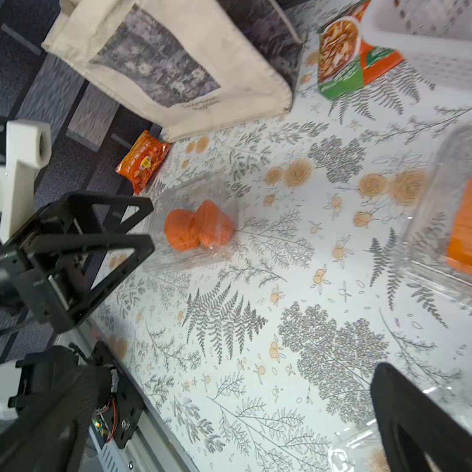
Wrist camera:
Query: Does steering the gripper right carry it away from the cloth bag near [175, 31]? Format: JSON
Result: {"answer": true}
Query: Considering only up and down in the image, which one takes the gripper away from the cloth bag near [175, 31]? Format: JSON
Result: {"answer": "down"}
